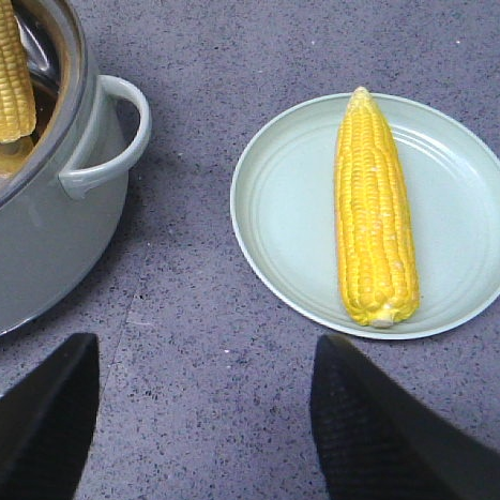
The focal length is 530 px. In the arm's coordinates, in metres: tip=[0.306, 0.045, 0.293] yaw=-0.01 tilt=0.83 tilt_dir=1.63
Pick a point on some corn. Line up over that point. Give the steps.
Corn: pixel (377, 268)
Where the gripper would land: (231, 452)
Error right in the image: about 0.090 m
Error up in the image: about 0.101 m
Image right, in the arm's axes = (cos(yaw), sin(yaw)) = (cos(-0.01), sin(-0.01)) = (1.000, -0.010)
Image up, in the arm's axes = (-sin(yaw), cos(yaw)) = (0.010, 1.000)
Move = error right * image right + error up * image up = 0.090 * (1.000, -0.010) + 0.101 * (0.010, 1.000) = (0.091, 0.100) m
Goal = tip + move = (0.306, 0.045) + (0.091, 0.100) = (0.397, 0.145) m
Distance to move = sqrt(0.091^2 + 0.100^2) = 0.135 m
Lined up before the move (within 0.02 m)? 0.135 >= 0.02, so no
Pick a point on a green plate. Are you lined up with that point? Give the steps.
Green plate: pixel (468, 227)
Where the gripper would land: (231, 452)
Error right in the image: about 0.167 m
Error up in the image: about 0.148 m
Image right, in the arm's axes = (cos(yaw), sin(yaw)) = (cos(-0.01), sin(-0.01)) = (1.000, -0.010)
Image up, in the arm's axes = (-sin(yaw), cos(yaw)) = (0.010, 1.000)
Move = error right * image right + error up * image up = 0.167 * (1.000, -0.010) + 0.148 * (0.010, 1.000) = (0.168, 0.146) m
Goal = tip + move = (0.306, 0.045) + (0.168, 0.146) = (0.474, 0.191) m
Distance to move = sqrt(0.168^2 + 0.146^2) = 0.223 m
Lined up (within 0.02 m)? 0.223 >= 0.02, so no
